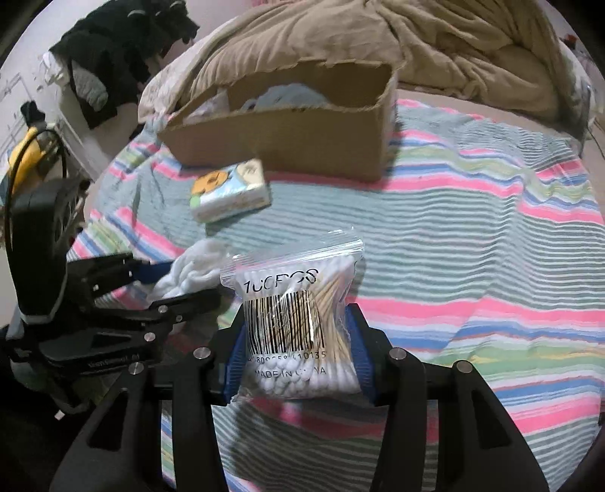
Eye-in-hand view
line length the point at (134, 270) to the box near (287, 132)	17 centimeters.
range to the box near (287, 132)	16 centimeters.
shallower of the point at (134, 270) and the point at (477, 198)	The point at (477, 198).
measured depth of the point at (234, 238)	18 centimeters.
